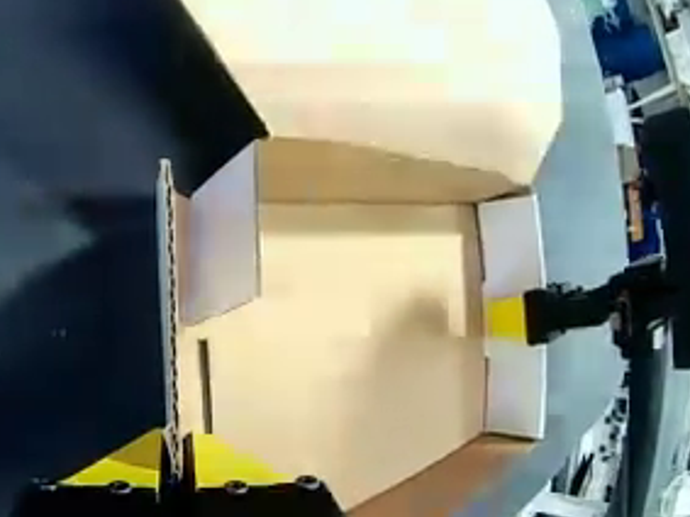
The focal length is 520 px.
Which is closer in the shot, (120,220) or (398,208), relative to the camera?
(120,220)

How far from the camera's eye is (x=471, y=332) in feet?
0.92

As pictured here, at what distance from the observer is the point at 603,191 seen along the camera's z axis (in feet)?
1.77

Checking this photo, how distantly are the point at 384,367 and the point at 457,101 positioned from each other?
4.50 inches

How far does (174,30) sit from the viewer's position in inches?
6.21

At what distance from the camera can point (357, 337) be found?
212mm

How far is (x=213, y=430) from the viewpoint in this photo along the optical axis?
0.527 ft

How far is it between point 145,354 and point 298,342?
0.198 feet

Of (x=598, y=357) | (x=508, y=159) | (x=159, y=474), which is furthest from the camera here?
(x=598, y=357)

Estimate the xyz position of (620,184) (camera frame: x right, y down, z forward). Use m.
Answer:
(0.384, -0.092, 0.625)

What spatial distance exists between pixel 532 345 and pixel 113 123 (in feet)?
0.73

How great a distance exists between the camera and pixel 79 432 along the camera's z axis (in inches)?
5.07

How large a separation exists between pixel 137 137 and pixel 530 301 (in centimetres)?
20.5

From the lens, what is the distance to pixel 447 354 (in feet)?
0.86

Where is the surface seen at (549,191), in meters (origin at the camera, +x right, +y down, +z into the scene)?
(0.170, -0.051, 0.394)

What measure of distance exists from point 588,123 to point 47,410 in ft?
1.89

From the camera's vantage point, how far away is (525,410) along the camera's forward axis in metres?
0.28

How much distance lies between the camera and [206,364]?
0.16 metres

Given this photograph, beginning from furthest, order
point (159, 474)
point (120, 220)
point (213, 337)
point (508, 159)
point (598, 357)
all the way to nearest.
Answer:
point (598, 357)
point (508, 159)
point (213, 337)
point (120, 220)
point (159, 474)

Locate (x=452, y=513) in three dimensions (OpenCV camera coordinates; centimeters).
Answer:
(5.5, 11.1, 20.9)

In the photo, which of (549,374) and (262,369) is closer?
(262,369)

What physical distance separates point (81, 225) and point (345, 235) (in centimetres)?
10.6

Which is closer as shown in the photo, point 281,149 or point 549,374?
point 281,149
